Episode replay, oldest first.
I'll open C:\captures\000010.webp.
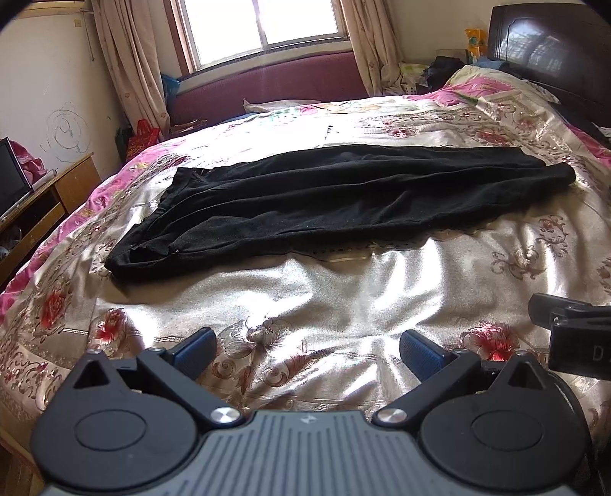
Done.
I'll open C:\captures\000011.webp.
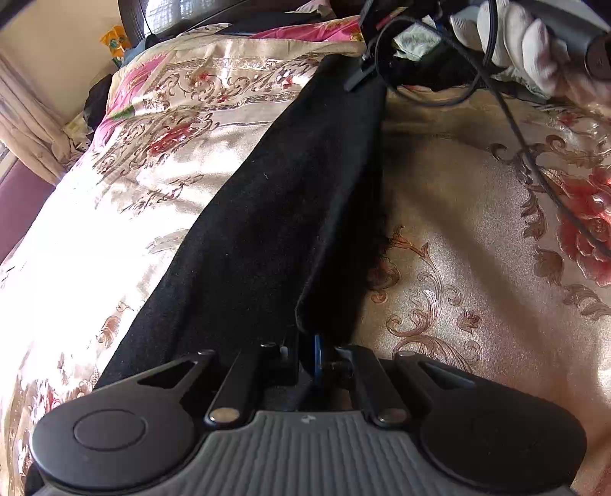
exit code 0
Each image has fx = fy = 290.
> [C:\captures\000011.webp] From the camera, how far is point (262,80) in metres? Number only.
0.380
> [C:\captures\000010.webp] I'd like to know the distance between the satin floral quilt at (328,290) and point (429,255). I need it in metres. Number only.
0.122
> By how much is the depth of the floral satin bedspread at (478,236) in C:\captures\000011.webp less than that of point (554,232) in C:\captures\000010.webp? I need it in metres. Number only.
0.132
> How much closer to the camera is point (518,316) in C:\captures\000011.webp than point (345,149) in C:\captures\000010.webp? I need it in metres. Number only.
0.441
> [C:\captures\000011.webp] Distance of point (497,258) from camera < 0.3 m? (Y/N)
Y
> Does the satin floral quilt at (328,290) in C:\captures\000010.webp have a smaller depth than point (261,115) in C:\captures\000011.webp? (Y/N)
Y
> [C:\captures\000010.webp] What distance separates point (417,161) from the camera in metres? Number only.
0.453
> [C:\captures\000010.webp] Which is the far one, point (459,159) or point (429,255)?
point (459,159)
